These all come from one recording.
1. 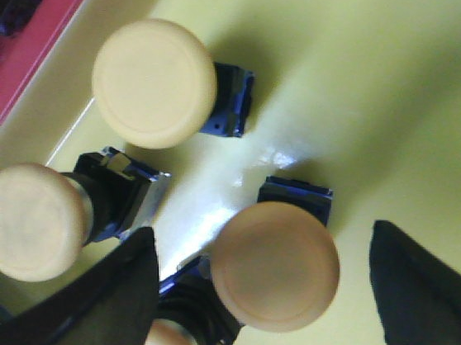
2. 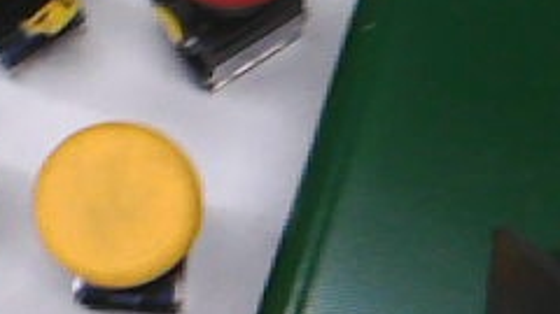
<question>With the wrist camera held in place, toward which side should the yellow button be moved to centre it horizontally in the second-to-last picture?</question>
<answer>right</answer>
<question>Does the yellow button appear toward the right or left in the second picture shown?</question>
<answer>left</answer>
